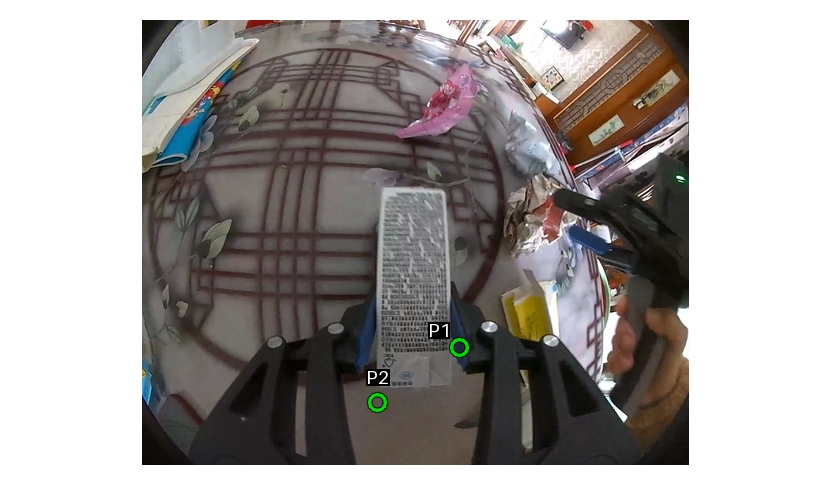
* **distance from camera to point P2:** 5 inches
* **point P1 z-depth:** 3 inches
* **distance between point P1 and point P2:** 4 inches
